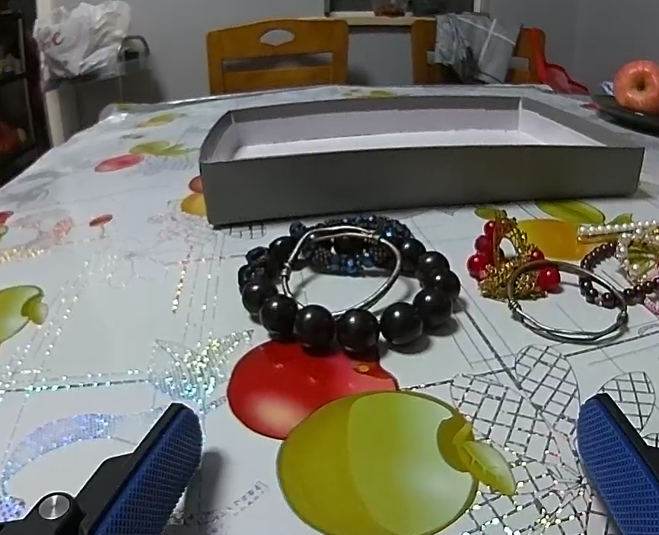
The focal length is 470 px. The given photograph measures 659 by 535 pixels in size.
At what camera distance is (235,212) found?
25.6 cm

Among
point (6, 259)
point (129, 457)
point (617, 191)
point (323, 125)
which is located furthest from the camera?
point (323, 125)

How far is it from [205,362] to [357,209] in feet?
0.46

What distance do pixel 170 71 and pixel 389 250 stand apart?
1.41m

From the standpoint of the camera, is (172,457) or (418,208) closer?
(172,457)

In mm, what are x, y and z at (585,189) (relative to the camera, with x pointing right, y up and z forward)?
(168, 53, 276)

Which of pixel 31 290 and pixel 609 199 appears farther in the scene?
pixel 609 199

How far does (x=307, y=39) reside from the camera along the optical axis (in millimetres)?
1245

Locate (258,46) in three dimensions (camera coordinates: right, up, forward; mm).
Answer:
(-223, 643, 1259)

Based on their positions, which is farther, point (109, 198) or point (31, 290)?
point (109, 198)

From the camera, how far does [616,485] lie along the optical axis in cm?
8.0

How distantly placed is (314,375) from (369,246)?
0.262 ft

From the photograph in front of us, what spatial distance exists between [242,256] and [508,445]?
0.15 metres

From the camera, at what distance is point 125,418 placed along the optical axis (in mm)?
134

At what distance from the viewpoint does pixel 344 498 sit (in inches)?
4.22

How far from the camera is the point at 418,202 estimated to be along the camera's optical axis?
26.7cm

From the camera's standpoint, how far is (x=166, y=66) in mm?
1338

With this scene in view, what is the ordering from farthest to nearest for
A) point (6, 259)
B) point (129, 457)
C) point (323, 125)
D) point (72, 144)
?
point (72, 144) > point (323, 125) > point (6, 259) > point (129, 457)

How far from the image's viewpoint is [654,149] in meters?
0.42

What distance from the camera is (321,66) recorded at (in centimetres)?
126.5

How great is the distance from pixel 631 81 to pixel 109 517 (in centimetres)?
65.8

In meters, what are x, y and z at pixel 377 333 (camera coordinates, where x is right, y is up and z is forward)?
(0.016, -0.022, 0.155)

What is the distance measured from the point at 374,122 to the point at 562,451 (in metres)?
0.37
